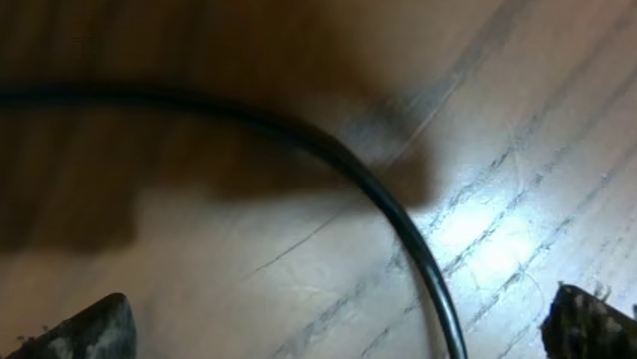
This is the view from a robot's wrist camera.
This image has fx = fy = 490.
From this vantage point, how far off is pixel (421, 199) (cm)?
12.2 cm or so.

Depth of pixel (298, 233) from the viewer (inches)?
Roughly 4.8 in from the viewpoint.

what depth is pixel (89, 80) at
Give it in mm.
Estimated at 104 mm.

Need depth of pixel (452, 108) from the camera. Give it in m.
Maybe 0.115 m.

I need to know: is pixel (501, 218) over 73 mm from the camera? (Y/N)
Y

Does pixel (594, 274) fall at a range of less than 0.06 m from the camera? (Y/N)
N

